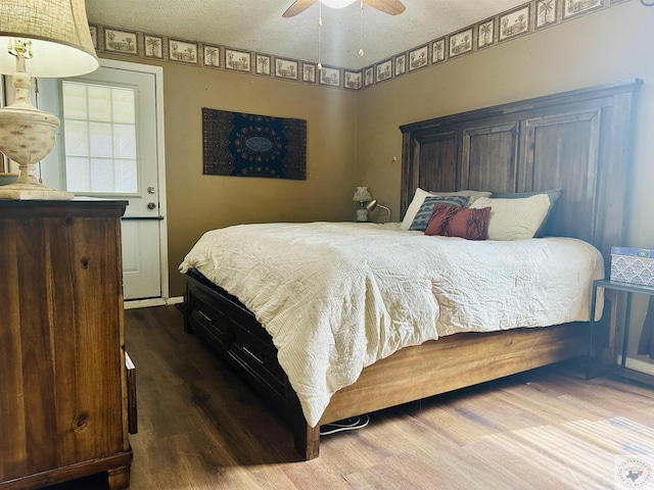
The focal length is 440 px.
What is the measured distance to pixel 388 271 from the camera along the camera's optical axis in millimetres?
1844

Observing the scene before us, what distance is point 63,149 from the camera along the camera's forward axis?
3.69 meters

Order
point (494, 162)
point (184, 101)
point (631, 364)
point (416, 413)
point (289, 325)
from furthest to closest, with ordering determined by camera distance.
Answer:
point (184, 101) → point (494, 162) → point (631, 364) → point (416, 413) → point (289, 325)

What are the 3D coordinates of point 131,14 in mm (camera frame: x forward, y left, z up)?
(3600, 1605, 1890)

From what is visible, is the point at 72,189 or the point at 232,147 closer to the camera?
the point at 72,189

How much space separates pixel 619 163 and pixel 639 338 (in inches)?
42.3

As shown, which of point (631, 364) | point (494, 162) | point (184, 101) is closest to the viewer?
point (631, 364)

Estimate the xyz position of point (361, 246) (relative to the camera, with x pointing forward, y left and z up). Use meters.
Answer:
(1.98, -0.15, -0.01)

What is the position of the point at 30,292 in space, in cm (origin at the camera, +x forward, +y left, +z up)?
(130, 88, -14)

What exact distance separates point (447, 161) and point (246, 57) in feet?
7.51

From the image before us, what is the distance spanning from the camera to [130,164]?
157 inches

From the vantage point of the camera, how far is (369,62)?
4.79m

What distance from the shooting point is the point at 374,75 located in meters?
4.85

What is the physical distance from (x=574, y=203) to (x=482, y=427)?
1.75 m

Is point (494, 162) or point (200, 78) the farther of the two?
point (200, 78)

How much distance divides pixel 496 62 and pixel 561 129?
91cm

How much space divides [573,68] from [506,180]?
858mm

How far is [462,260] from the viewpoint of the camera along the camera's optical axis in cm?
207

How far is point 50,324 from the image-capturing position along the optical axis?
1.34 metres

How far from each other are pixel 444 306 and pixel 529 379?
3.21 feet

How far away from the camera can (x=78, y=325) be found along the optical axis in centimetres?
138

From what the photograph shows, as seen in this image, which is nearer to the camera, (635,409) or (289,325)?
(289,325)

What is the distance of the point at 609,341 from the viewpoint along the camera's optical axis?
266 cm
